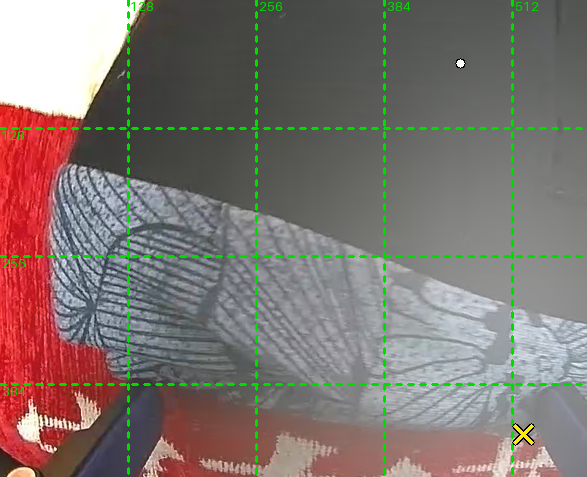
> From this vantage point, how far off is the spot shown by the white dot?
Roughly 4.0in
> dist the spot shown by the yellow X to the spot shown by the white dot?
Roughly 3.8in
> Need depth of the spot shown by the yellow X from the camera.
Roughly 3.9in
